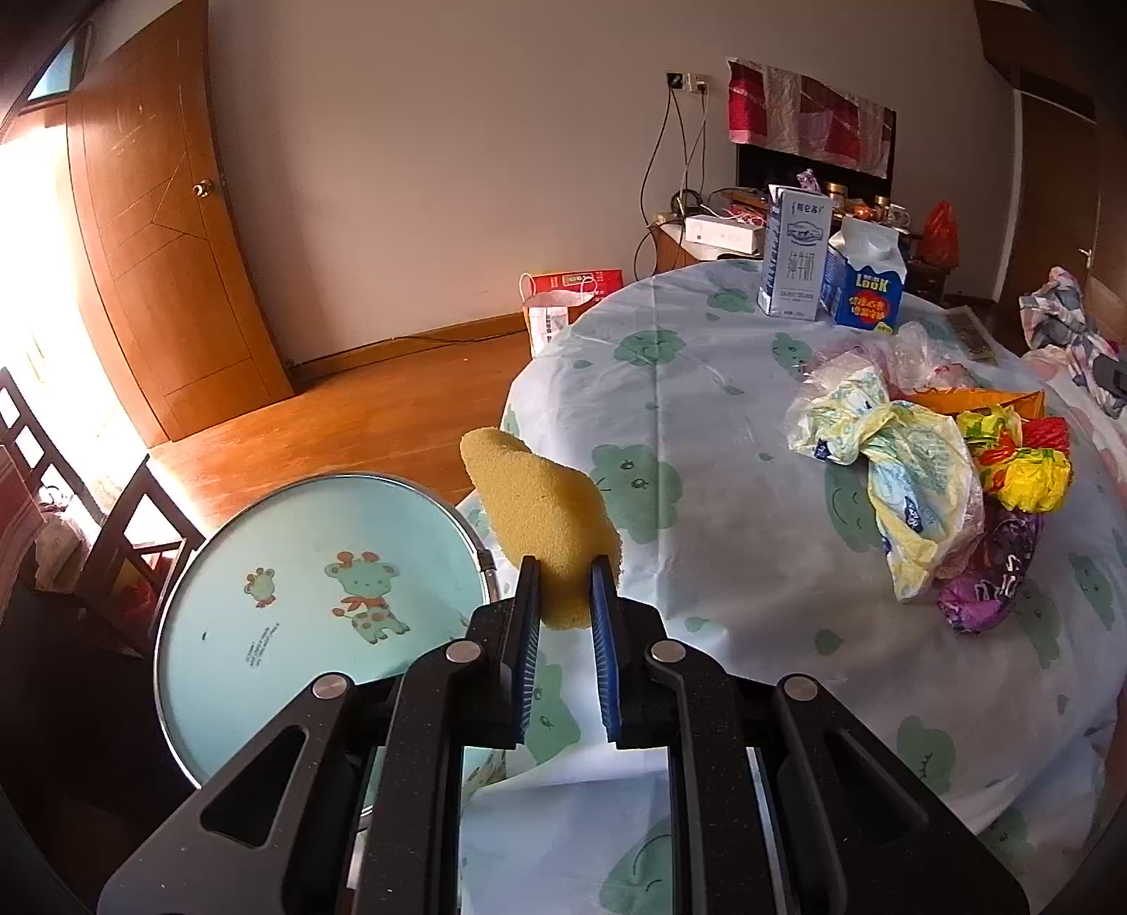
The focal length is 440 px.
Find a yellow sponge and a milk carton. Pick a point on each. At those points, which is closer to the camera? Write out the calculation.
Yellow sponge: at (546, 509), depth ≈ 12.4 cm
Milk carton: at (788, 291), depth ≈ 36.0 cm
Compare the depths: 12.4 < 36.0
Answer: yellow sponge
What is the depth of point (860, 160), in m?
1.231
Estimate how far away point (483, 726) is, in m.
0.062
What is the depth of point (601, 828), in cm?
13.3
